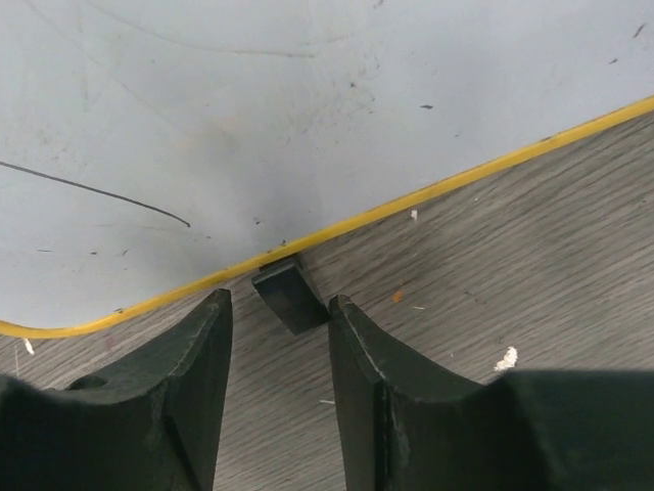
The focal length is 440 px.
[INFO] viewer distance to the whiteboard at (166, 123) (cm): 8.0
[INFO] straight-line distance the whiteboard at (166, 123) to the point at (55, 53) (cm): 2.1
[INFO] the point at (466, 77) distance from lens (cm): 9.1
[INFO] lens-to-point at (370, 427) distance (cm): 7.4
[INFO] the point at (244, 159) depth estimate (cm): 9.3
[INFO] front-most of the point at (55, 53), the point at (368, 297): point at (55, 53)
